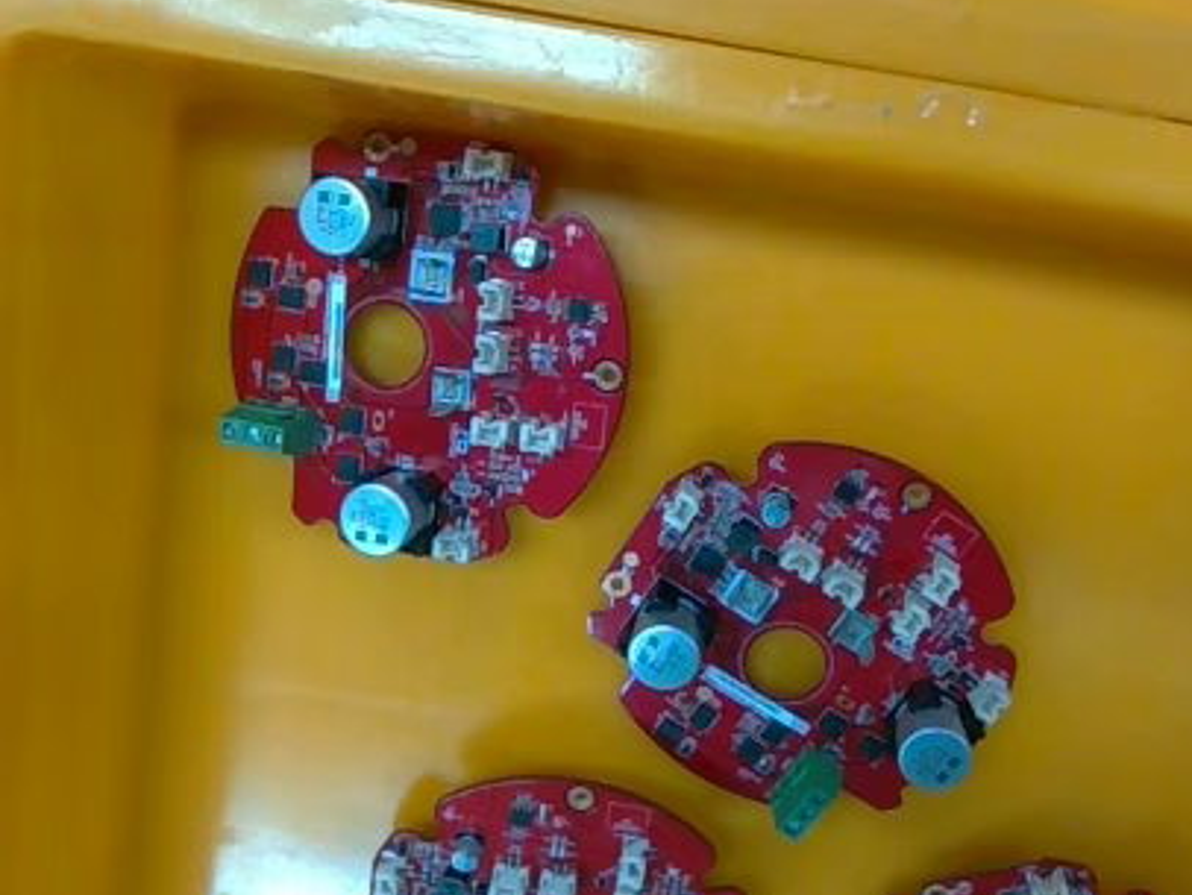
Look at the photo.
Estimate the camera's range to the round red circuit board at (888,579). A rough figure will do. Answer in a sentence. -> The image puts the round red circuit board at (888,579) at a depth of 255 mm.
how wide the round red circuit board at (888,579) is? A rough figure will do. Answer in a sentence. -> From the image, the width of the round red circuit board at (888,579) is estimated at 88 mm.
